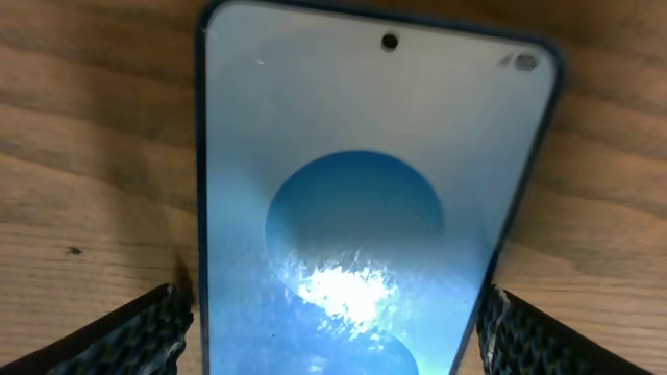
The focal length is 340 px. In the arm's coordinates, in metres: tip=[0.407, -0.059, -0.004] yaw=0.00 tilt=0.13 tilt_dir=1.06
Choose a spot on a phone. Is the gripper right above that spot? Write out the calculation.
Phone: pixel (373, 114)
Where the gripper would land: (332, 307)
Offset right in the image ~ 0.009 m
Offset up in the image ~ 0.054 m
Image right, in the arm's axes = (cos(yaw), sin(yaw)) = (cos(0.00), sin(0.00)) = (1.000, 0.000)
Image up, in the arm's axes = (-sin(yaw), cos(yaw)) = (0.000, 1.000)
Move = offset right * image right + offset up * image up = 0.009 * (1.000, 0.000) + 0.054 * (0.000, 1.000) = (0.009, 0.054) m
New position = tip + move = (0.407, -0.059) + (0.009, 0.054) = (0.416, -0.005) m
Length of the move = sqrt(0.009**2 + 0.054**2) = 0.055 m
Lined up (within 0.02 m)? 0.055 >= 0.02, so no
